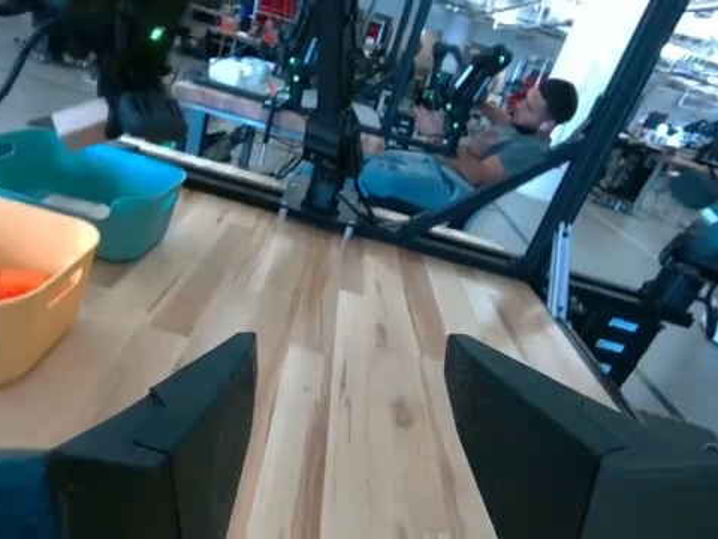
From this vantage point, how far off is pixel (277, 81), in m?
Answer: 2.00 m
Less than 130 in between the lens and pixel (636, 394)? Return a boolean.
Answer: true
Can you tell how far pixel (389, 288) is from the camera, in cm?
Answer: 64 cm
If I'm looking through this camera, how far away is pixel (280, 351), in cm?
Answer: 45 cm
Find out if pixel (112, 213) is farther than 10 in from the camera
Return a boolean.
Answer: true
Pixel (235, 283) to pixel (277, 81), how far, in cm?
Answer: 169 cm
